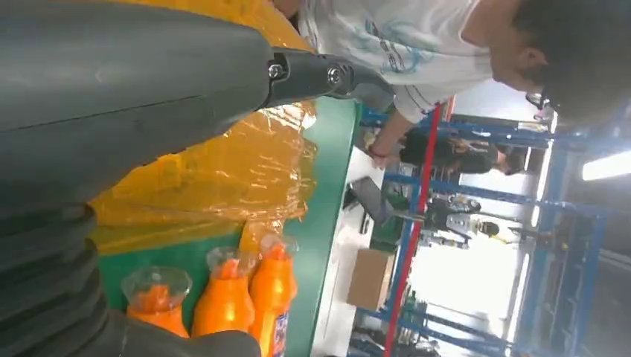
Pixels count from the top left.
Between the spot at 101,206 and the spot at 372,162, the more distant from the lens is the spot at 372,162.
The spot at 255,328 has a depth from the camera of 46.3 centimeters.
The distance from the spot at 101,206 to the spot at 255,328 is 29.1 centimeters.
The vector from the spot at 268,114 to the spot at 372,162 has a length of 73.8 centimeters.
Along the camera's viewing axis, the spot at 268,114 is 47.8 centimeters out.
